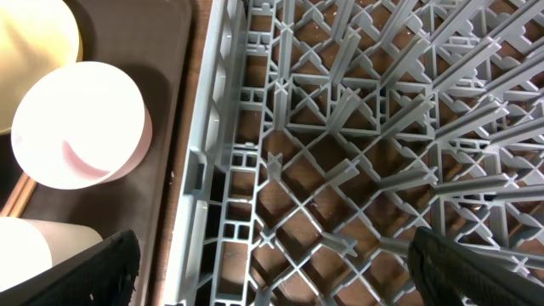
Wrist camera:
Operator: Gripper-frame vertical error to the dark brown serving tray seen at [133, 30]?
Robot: Up: 7 centimeters
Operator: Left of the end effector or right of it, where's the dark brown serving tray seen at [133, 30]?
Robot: Left
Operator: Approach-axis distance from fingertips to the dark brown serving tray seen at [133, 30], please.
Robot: 28 centimeters
